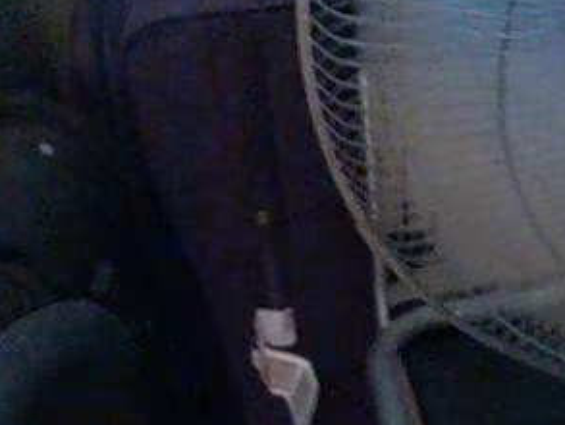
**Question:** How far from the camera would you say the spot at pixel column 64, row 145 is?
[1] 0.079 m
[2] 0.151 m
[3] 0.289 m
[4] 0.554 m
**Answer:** 4

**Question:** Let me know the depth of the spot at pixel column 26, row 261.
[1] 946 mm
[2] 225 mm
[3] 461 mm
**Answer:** 3

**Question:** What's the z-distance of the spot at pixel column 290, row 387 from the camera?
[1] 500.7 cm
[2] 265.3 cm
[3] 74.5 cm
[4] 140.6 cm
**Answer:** 3

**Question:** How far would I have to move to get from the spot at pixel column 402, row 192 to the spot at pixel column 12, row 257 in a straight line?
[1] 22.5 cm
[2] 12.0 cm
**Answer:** 1

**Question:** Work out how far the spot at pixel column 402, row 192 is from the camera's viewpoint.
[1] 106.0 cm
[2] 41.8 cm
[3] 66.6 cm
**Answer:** 2

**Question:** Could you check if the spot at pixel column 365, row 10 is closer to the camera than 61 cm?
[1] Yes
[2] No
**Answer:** 1

